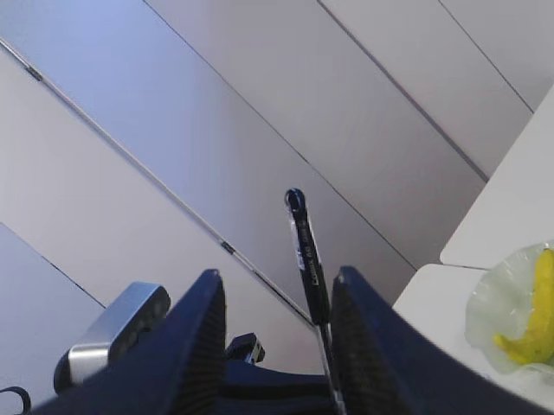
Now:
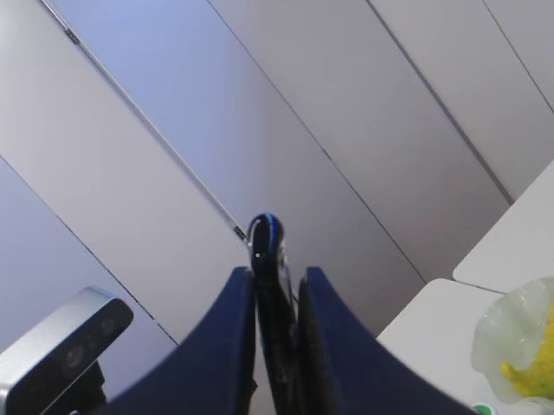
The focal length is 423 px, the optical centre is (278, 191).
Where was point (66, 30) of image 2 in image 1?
[27, 68]
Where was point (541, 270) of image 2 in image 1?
[522, 241]
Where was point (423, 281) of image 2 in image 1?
[414, 269]
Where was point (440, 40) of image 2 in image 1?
[397, 34]
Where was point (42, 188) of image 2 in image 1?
[22, 228]
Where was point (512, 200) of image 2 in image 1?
[487, 177]
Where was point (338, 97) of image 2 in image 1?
[307, 100]
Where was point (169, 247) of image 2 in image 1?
[158, 271]
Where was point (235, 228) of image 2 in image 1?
[223, 243]
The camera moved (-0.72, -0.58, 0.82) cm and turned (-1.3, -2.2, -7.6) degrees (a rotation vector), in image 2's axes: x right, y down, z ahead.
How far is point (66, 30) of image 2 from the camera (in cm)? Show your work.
Match in image 1: (27, 68)
Lens distortion: small
Without the rotation = (27, 68) rotated by (1.3, 2.2, 7.6) degrees = (65, 30)
Disparity in x = 65 - 66 = -1 px, too small to triangulate
Estimated depth ~ 126.9 cm
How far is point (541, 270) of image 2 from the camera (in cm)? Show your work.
Match in image 1: (522, 241)
Lens distortion: small
Without the rotation = (522, 241) rotated by (1.3, 2.2, 7.6) degrees = (535, 266)
Disparity in x = 535 - 541 = -6 px, too small to triangulate
Estimated depth ~ 76.2 cm
